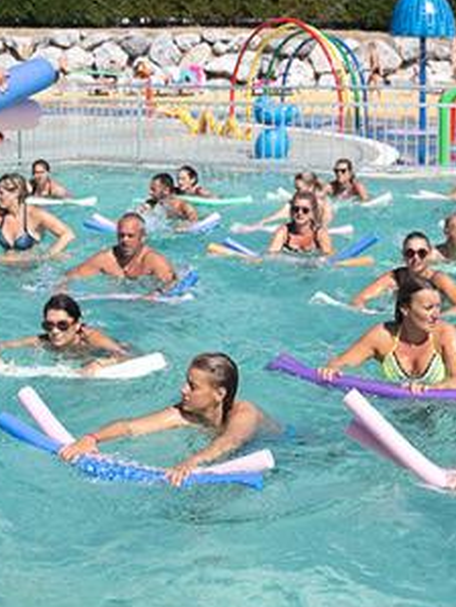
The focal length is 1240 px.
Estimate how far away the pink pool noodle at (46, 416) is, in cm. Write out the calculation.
Edge pixels: (20, 389), (67, 445)
Physical size ~ 36.7 cm
Size in pixels = sqrt((67 - 20)**2 + (445 - 389)**2) = 73 px
Depth = focal length * physical size / size in pixels = 1240 * 36.7 / 73 = 623.4 cm
